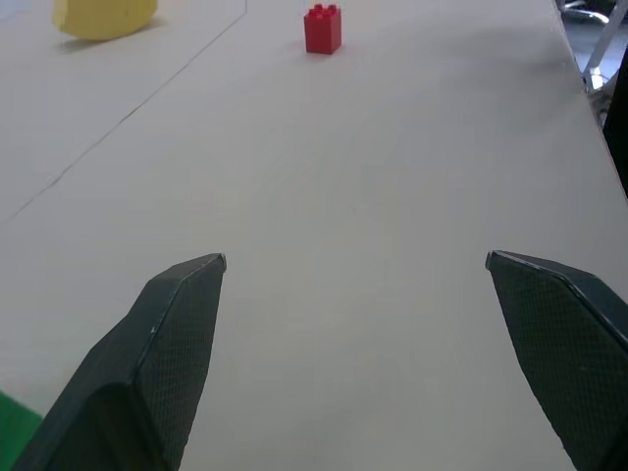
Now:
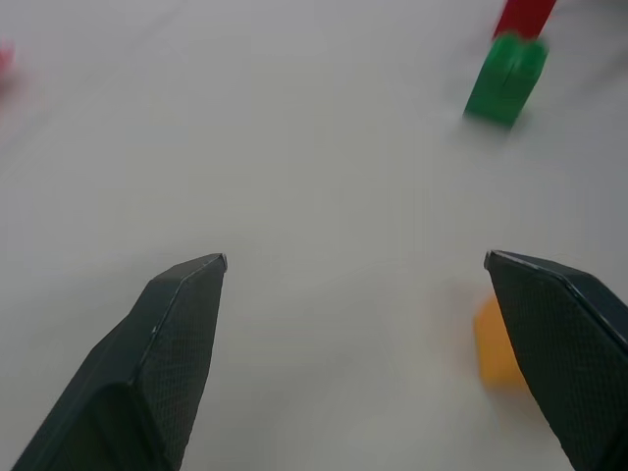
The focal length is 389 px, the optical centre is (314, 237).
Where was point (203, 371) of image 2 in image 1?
on the gripper
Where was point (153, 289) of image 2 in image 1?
on the gripper
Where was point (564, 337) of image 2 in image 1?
on the gripper
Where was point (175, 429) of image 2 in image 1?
on the gripper
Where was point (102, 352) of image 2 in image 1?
on the gripper
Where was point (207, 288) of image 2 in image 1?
on the gripper
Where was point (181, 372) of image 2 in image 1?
on the gripper
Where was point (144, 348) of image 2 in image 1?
on the gripper
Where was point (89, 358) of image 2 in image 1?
on the gripper
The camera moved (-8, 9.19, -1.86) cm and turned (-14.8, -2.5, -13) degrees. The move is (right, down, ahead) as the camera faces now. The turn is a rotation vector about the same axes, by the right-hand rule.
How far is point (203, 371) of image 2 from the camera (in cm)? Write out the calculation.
In image 1: it moves with the camera, so can't triangulate
Depth ≈ 8.1 cm
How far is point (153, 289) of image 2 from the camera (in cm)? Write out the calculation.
In image 1: it moves with the camera, so can't triangulate
Depth ≈ 7.2 cm
